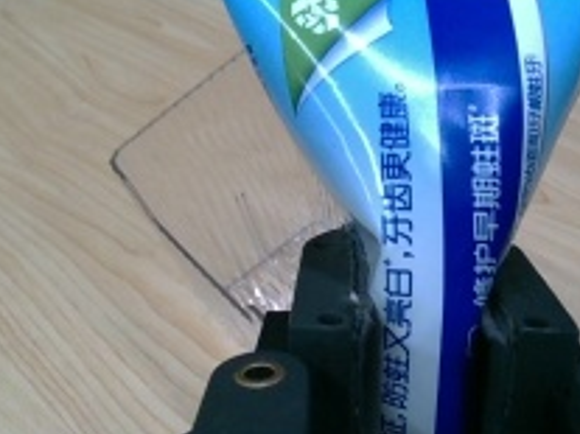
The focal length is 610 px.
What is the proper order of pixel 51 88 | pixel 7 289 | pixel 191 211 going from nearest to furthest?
pixel 191 211 < pixel 7 289 < pixel 51 88

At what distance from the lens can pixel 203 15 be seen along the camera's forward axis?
493 mm

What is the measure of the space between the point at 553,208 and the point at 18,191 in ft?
1.05

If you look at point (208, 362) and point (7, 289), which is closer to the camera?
point (208, 362)

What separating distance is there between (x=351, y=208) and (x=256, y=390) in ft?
0.09

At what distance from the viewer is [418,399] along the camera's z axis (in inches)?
3.27

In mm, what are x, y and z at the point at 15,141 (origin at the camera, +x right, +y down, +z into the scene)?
(-181, -49, 431)

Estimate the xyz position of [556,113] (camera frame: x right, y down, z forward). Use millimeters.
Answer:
(35, -14, 78)

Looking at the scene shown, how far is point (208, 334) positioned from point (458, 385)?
0.766 feet

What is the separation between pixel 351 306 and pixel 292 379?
0.01m

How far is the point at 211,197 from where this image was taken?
283 millimetres

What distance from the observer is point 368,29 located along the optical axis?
0.254ft

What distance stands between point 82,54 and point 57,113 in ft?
0.21

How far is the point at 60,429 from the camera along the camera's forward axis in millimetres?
286

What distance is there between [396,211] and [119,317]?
0.27 meters

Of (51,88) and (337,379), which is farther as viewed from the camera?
(51,88)

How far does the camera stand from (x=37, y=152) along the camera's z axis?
0.42 m

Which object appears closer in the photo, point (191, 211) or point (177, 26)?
point (191, 211)

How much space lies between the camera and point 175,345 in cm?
30.3

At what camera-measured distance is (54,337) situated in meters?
0.32

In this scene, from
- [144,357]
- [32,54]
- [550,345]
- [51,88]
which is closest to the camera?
[550,345]

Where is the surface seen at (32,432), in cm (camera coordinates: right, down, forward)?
(-11.8, 10.0, 28.8)

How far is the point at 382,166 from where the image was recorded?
79 mm
